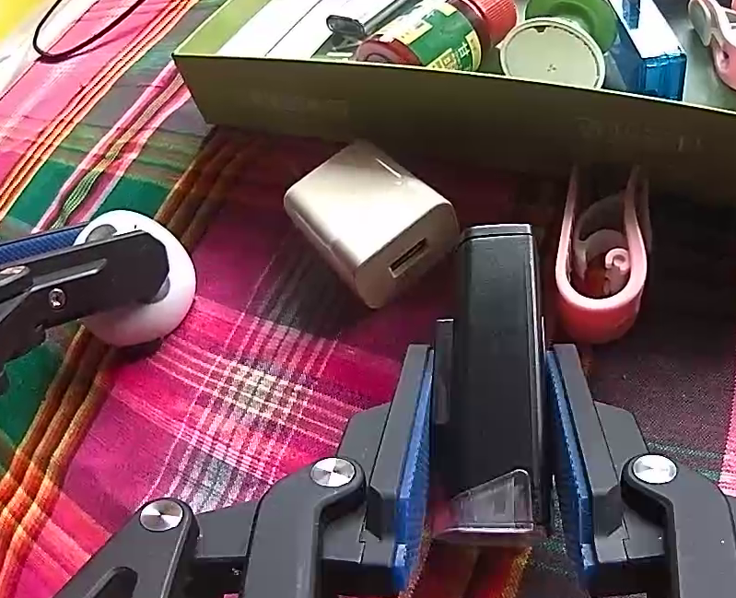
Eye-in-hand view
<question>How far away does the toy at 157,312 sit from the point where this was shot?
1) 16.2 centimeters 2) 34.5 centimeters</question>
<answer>1)</answer>
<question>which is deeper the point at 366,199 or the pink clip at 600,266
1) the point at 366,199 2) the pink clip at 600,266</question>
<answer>1)</answer>
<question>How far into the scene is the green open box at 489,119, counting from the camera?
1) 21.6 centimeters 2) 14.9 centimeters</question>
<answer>2)</answer>
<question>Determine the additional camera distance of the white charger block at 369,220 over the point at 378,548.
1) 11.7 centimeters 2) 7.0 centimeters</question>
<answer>2)</answer>
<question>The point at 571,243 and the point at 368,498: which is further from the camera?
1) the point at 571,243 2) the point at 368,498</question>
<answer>1)</answer>
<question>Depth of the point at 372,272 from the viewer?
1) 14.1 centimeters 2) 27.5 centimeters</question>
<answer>1)</answer>
